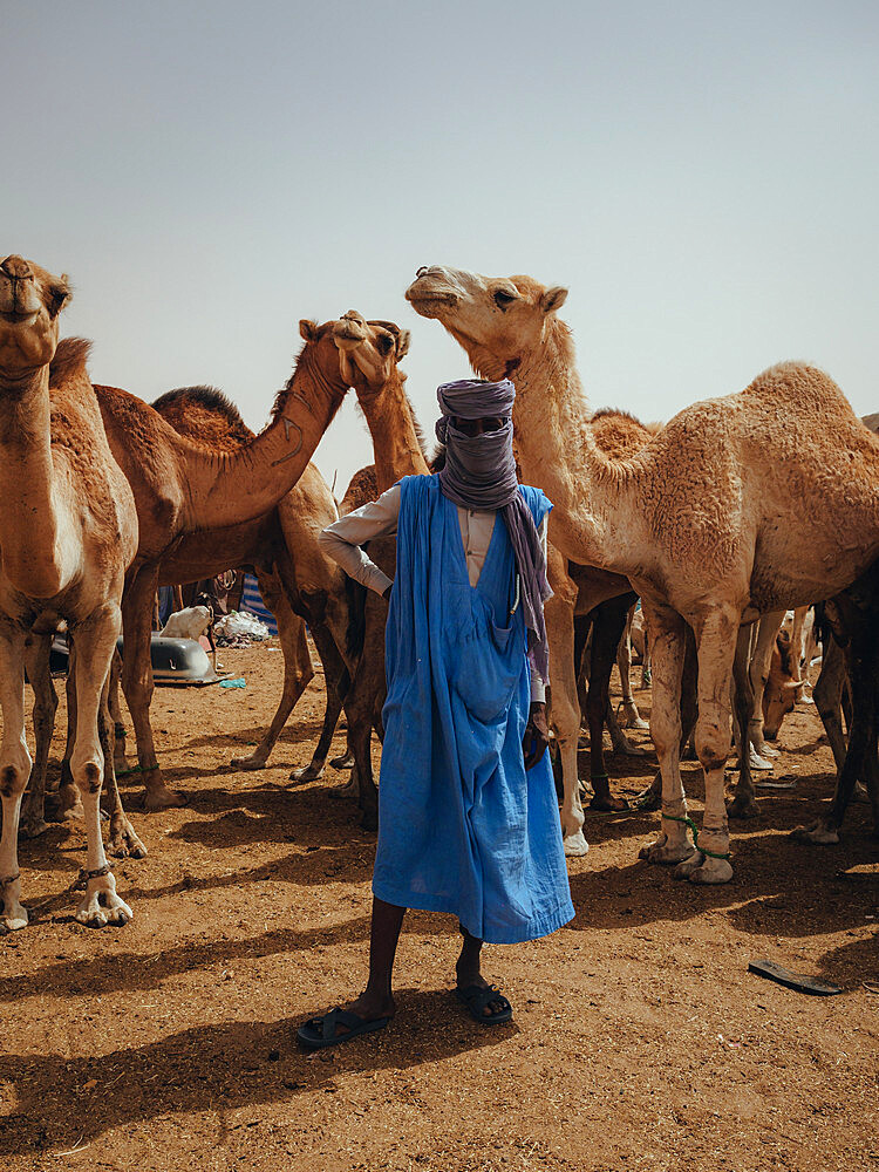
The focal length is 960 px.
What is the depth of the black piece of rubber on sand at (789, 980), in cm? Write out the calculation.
Edges: (748, 964), (838, 993)
Real span ≈ 38.5 cm
Span in pixels = √((838 − 748)² + (993 − 964)²) = 95 px
Depth = focal length × real span / span in pixels = 960 × 38.5 / 95 = 389.1 cm
